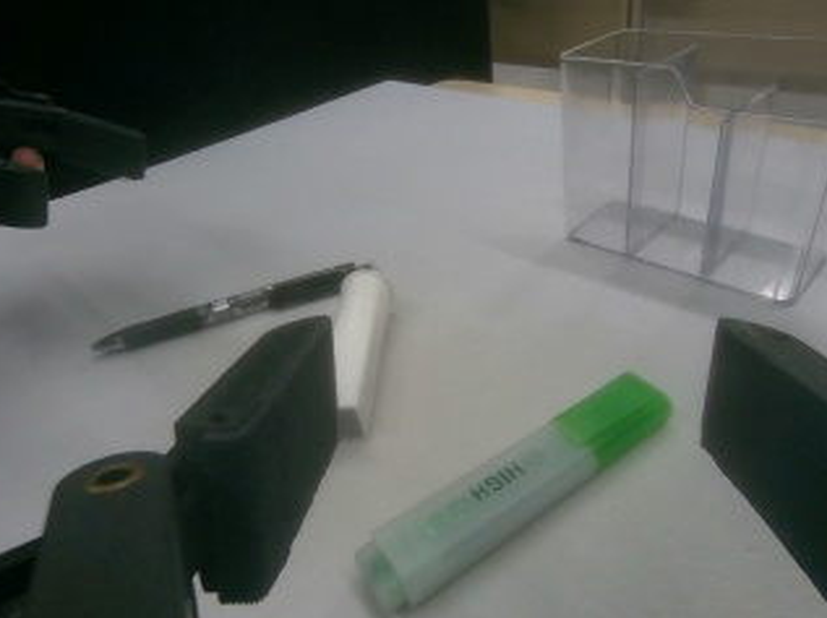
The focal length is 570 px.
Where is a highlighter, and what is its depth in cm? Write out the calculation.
Position in the image: (517, 491)
Edge pixels: (491, 462), (533, 519)
Apparent size = √((533 - 491)² + (519 - 462)²) = 71 px
Physical size ≈ 2.2 cm
Depth = focal length × physical size / apparent size = 570 × 2.2 / 71 = 17.7 cm
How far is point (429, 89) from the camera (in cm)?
62.3
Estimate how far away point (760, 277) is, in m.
0.268
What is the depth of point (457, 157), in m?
0.457
